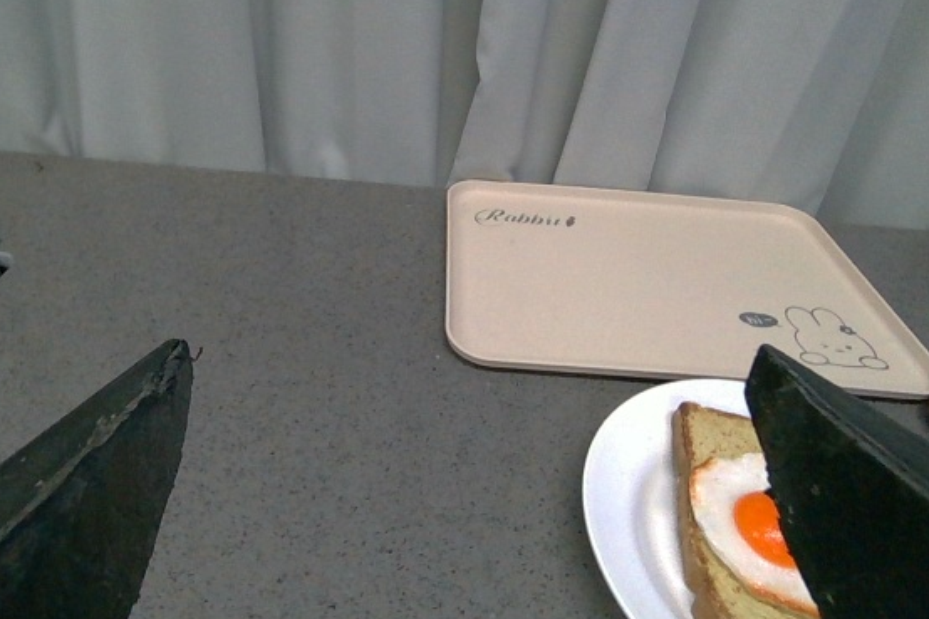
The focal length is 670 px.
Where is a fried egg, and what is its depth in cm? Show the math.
Location: (735, 512)
Edges: (718, 458), (769, 600)
Apparent span = √((769 − 718)² + (600 − 458)²) = 151 px
True span ≈ 7.6 cm
Distance from the camera = focal length × true span / apparent span = 670 × 7.6 / 151 = 33.7 cm
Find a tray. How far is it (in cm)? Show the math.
Location: (582, 280)
Edges: (449, 270), (885, 303)
Apparent span = √((885 − 449)² + (303 − 270)²) = 437 px
True span ≈ 38.0 cm
Distance from the camera = focal length × true span / apparent span = 670 × 38.0 / 437 = 58.3 cm
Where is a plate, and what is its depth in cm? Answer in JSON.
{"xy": [627, 483], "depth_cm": 38.6}
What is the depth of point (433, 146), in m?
0.679
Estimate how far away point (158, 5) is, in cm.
62.1
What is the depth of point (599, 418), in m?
0.454
